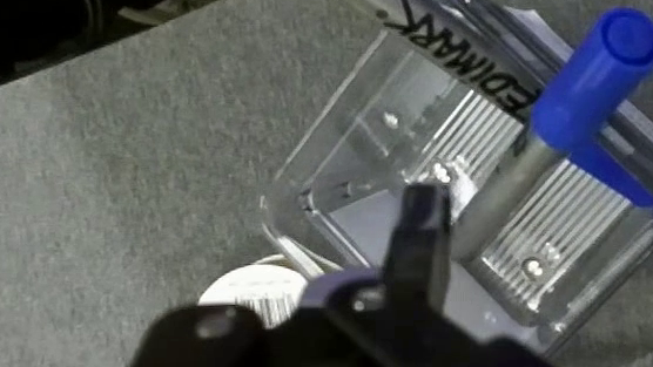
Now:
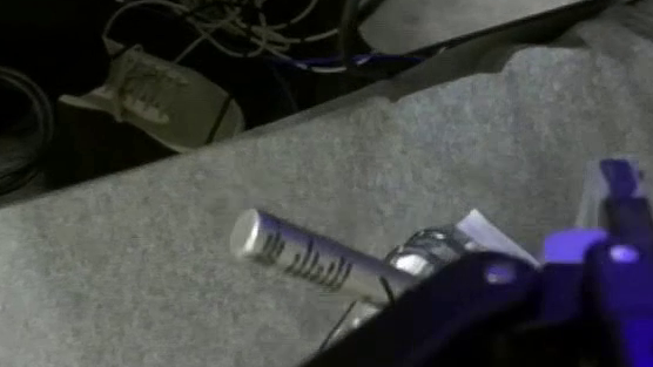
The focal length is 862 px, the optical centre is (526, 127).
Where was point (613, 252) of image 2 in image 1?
on the gripper
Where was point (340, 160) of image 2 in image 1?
out of view
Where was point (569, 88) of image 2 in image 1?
out of view
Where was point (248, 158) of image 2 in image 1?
out of view
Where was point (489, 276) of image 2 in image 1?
on the gripper
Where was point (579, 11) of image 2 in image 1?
out of view
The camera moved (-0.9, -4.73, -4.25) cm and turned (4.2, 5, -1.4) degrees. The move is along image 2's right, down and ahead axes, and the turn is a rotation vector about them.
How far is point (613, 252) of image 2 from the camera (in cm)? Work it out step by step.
In image 1: it moves with the camera, so can't triangulate
Estimated depth ≈ 12.7 cm
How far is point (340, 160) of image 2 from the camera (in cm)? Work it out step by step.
In image 1: out of view, so can't triangulate
Estimated depth ≈ 40.6 cm
